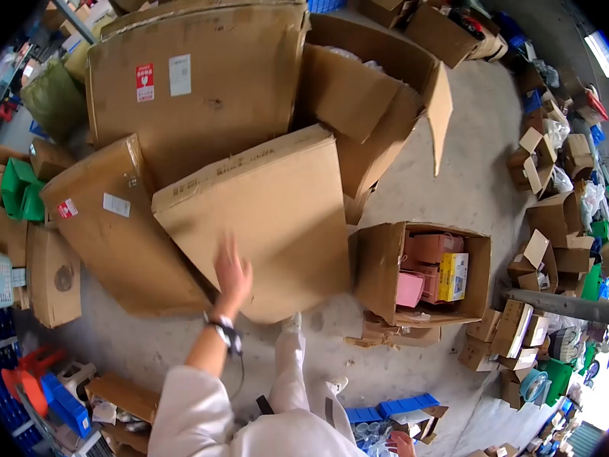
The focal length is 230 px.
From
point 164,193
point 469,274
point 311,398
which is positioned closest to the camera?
point 164,193

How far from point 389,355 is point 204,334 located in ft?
3.80

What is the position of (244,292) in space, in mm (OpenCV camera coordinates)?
(-150, 159, 552)

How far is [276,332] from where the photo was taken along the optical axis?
115.9cm

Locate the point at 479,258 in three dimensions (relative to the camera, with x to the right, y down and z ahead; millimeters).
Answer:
(766, 124, 811)

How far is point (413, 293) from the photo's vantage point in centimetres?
90.8

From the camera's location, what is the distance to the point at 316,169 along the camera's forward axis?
647 millimetres

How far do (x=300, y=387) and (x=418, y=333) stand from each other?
2.290 ft

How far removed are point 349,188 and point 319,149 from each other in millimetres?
215

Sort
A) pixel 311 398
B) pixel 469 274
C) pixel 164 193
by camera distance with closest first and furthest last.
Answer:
pixel 164 193 → pixel 469 274 → pixel 311 398

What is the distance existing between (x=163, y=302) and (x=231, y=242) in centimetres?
76.3

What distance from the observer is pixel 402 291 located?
924mm

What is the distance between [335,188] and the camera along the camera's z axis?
2.395ft

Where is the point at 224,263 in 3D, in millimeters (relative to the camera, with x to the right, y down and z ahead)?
(-202, 87, 565)

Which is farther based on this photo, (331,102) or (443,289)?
(443,289)

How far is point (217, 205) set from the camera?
24.35 inches

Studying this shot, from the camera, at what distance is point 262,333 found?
46.17 inches

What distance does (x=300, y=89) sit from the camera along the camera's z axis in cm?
61.0

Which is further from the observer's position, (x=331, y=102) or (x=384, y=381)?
(x=384, y=381)

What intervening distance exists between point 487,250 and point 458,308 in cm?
30.6

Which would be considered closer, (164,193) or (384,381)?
(164,193)

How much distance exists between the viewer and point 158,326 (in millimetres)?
1035

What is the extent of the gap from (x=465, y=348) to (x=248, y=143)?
5.696ft
